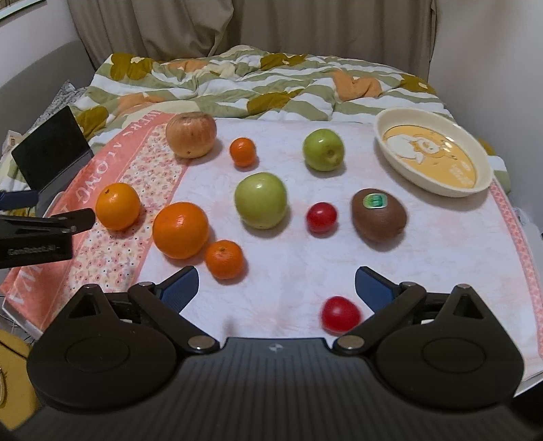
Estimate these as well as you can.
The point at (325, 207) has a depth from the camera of 244 millimeters.
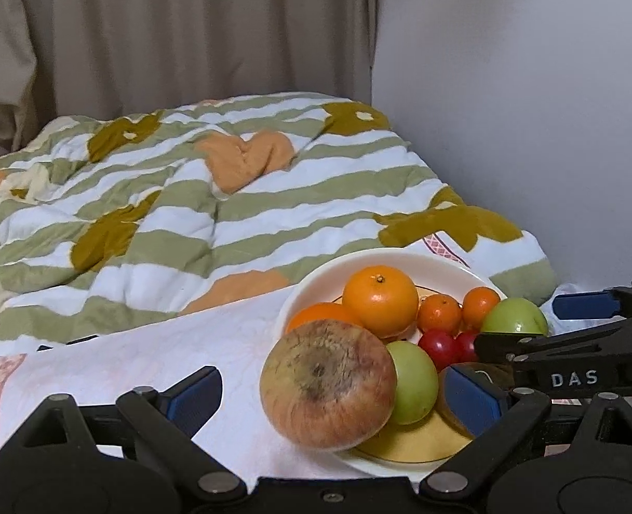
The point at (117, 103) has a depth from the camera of 1146 millimeters.
